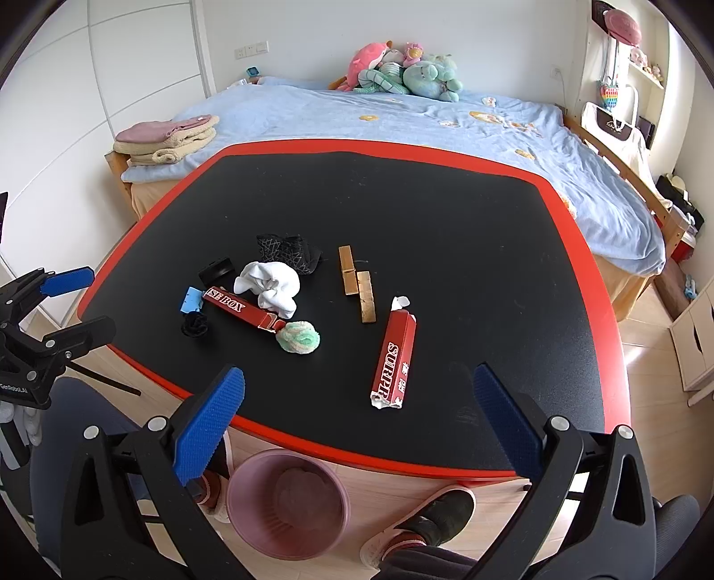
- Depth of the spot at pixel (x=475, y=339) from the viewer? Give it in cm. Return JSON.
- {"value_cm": 22.4}
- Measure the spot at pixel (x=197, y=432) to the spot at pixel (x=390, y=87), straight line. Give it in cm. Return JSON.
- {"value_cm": 141.1}
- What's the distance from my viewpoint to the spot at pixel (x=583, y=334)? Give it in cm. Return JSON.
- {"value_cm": 21.5}
